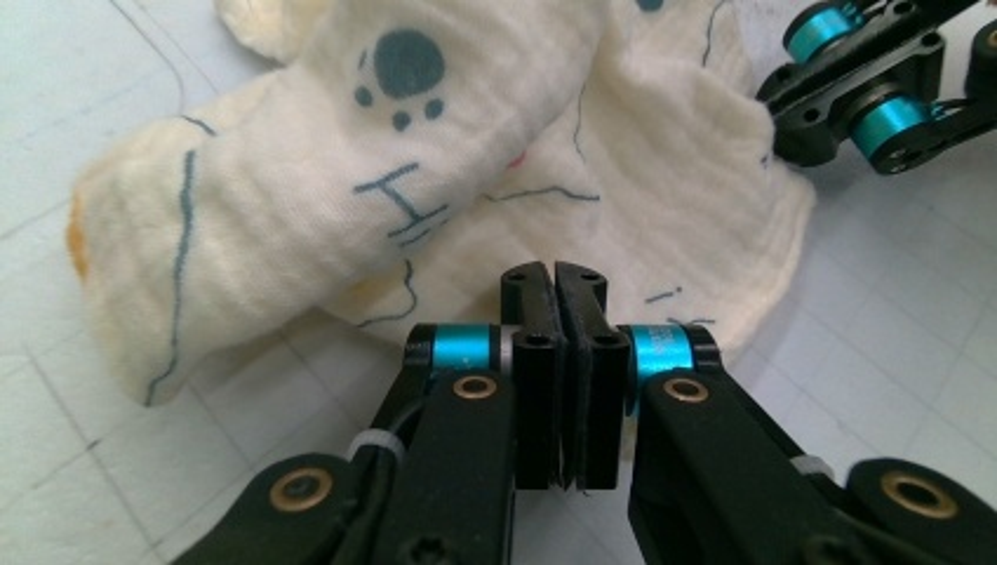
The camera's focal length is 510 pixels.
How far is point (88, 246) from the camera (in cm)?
8.0
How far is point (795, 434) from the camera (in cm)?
11.4
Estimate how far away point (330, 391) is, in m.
0.11
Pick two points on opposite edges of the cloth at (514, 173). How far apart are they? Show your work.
True size: about 13.2 cm
Edges: (74, 211), (769, 152)
Size in the image = sqrt((769 - 74)^2 + (211 - 152)^2) = 697 px
